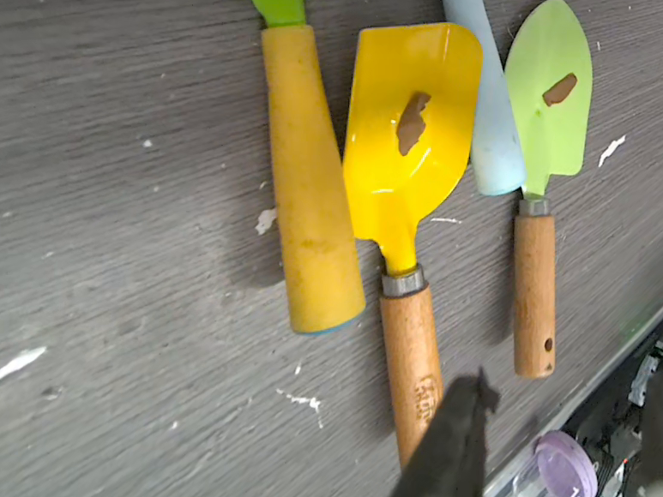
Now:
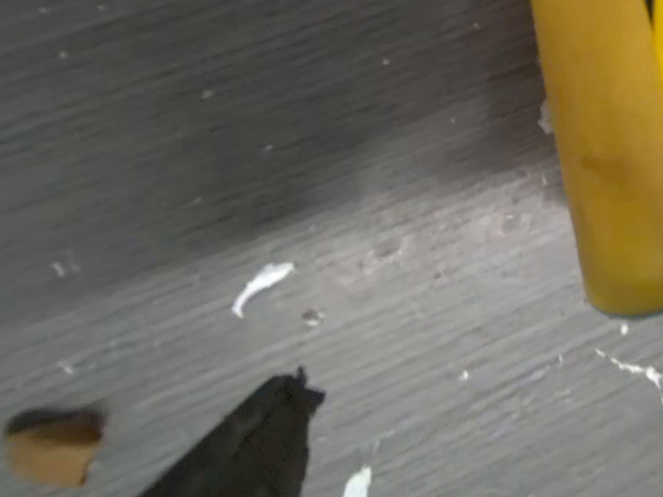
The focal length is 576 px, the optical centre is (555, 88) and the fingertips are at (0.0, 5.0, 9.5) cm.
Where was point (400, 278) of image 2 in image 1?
[136, 349]
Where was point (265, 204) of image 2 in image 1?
[34, 300]
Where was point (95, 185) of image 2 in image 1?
out of view
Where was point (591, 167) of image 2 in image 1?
[307, 246]
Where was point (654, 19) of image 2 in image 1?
[344, 164]
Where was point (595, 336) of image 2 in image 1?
[277, 378]
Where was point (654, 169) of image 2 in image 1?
[342, 245]
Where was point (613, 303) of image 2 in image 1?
[311, 326]
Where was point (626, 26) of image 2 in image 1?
[331, 169]
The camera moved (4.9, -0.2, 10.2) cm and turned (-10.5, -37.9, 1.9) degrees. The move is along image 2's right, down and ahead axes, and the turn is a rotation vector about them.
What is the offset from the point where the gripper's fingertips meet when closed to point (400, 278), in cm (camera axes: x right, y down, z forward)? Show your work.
In image 1: (136, 349)
Lens distortion: small
Without the rotation = (136, 349) rotated by (10.5, 37.9, -1.9) degrees = (588, 198)
Disparity in x = 588 − 400 = 188 px
Pixels from centre = 588 − 555 = 33 px
Depth = (focal length × move right − pixels from centre × move ahead) / disparity = (576 × 4.9 − 33 × 10.2) / 188 = (2822.4 − 336.6) / 188 = 2485.8 / 188 = 13.2 cm
Right of the camera ≈ -3.6 cm
Down from the camera ≈ 4.1 cm
Offset = (right, down, depth) − fingertips = (-3.6, 4.1, 13.2) − (0.0, 5.0, 9.5) = (-3.6, -0.9, 3.7) cm
Between the fingers? no
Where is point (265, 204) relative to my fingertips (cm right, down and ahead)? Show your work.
In image 1: (34, 300)
Lens distortion: small
Without the rotation = (34, 300) rotated by (10.5, 37.9, -1.9) degrees = (525, 153)
Disparity in x = 525 − 265 = 260 px
Pixels from centre = 525 − 555 = -30 px
Depth = (focal length × move right − pixels from centre × move ahead) / disparity = (576 × 4.9 − (-30) × 10.2) / 260 = (2822.4 − (-306)) / 260 = 3128.4 / 260 = 12.0 cm
Right of the camera = (x − centre x) × depth / focal length = (265 − 555) × 12.0 / 576 = -6.0 cm
Down from the camera = (y − centre y) × depth / focal length = (204 − 88) × 12.0 / 576 = 2.4 cm
Offset = (right, down, depth) − fingertips = (-6.0, 2.4, 12.0) − (0.0, 5.0, 9.5) = (-6.0, -2.6, 2.5) cm
Between the fingers? no
